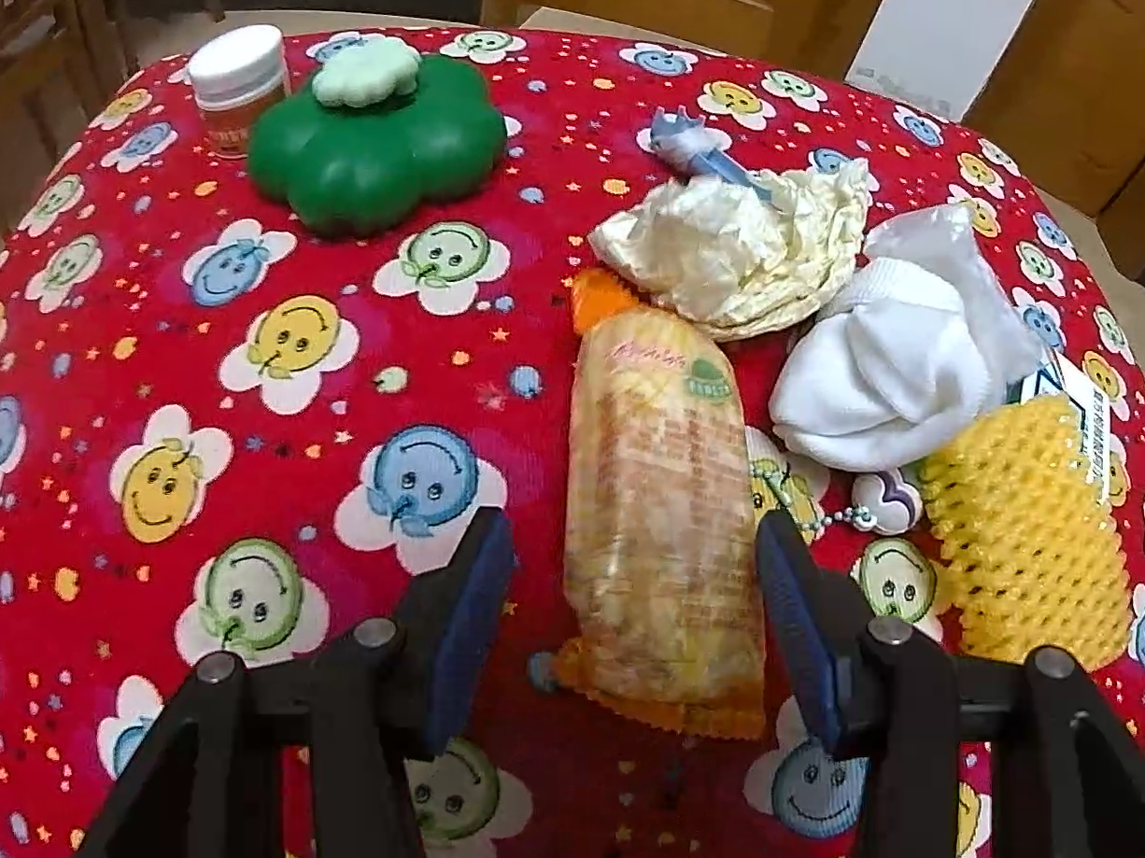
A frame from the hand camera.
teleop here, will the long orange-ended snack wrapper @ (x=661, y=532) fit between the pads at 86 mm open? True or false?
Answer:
True.
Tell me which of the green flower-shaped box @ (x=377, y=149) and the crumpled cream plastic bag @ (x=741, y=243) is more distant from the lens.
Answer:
green flower-shaped box
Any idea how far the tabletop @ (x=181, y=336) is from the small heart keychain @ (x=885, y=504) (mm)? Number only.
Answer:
204
